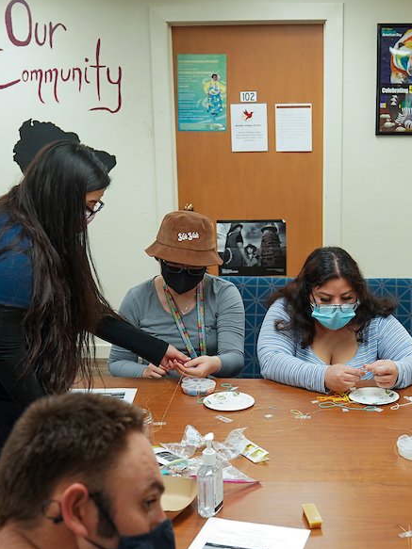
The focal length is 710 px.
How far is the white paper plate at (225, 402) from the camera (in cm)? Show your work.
Endpoints: (201, 400), (255, 400)
Physical size ≈ 16.9 cm
Size in pixels = 255 - 201 = 54 px
Distance from the camera = focal length · physical size / size in pixels = 710 · 16.9 / 54 = 222.2 cm
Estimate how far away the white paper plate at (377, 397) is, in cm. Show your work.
Endpoints: (348, 396), (398, 396)
Physical size ≈ 16.3 cm
Size in pixels = 398 - 348 = 50 px
Distance from the camera = focal length · physical size / size in pixels = 710 · 16.3 / 50 = 231.5 cm
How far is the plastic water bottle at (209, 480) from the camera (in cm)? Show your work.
Endpoints: (209, 444), (210, 516)
Physical size ≈ 16.0 cm
Size in pixels = √((210 - 209)² + (516 - 444)²) = 72 px
Distance from the camera = focal length · physical size / size in pixels = 710 · 16.0 / 72 = 157.8 cm
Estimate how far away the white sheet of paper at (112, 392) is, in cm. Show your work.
Endpoints: (70, 392), (135, 395)
Physical size ≈ 21.3 cm
Size in pixels = √((135 - 70)² + (395 - 392)²) = 65 px
Distance from the camera = focal length · physical size / size in pixels = 710 · 21.3 / 65 = 232.7 cm
